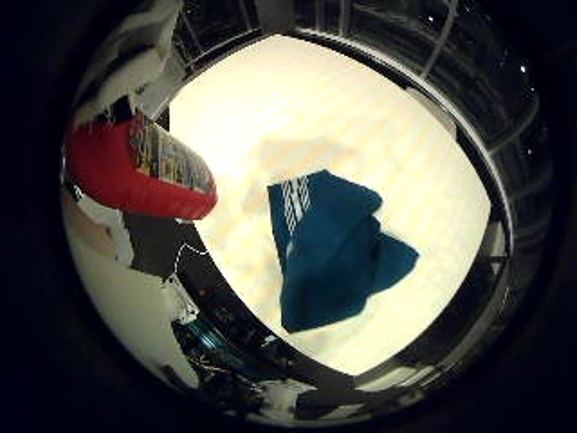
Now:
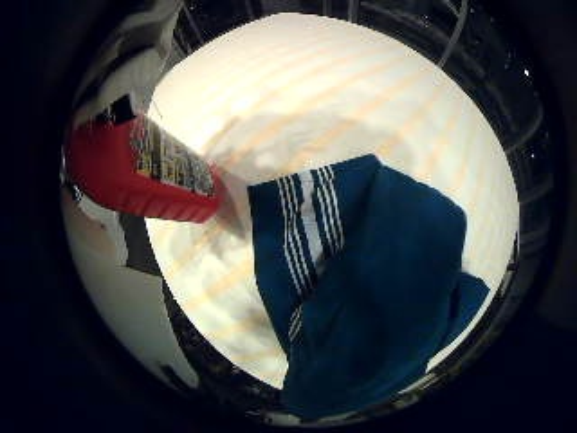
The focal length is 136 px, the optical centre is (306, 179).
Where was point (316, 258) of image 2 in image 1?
[299, 218]
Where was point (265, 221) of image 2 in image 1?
[276, 202]
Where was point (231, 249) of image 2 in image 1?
[258, 218]
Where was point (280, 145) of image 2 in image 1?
[282, 165]
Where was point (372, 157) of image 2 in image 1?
[325, 170]
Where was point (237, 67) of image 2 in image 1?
[248, 105]
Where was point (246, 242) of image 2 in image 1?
[266, 213]
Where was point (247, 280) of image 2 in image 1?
[266, 233]
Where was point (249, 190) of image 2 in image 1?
[268, 188]
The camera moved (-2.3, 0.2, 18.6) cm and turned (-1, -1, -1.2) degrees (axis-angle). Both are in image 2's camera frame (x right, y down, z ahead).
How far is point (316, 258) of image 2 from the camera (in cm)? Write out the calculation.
Same point in image 1: (299, 218)
Lens distortion: too large to triangulate
Estimated depth ≈ 13.1 cm
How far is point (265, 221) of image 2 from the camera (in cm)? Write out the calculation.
Same point in image 1: (276, 202)
Lens distortion: small
With the camera's turn undone = (276, 202) rotated by (1, 1, 1.2) degrees = (278, 199)
Shift in y = 199 - 221 = -22 px
Pixels from centre = 199 - 179 = 20 px
Depth = (focal length × move down - pixels from centre × move ahead) / shift = (136 × 0.2 - 20 × 18.6) / (-22) = (27.2 - 372) / (-22) = -344.8 / (-22) = 15.7 cm
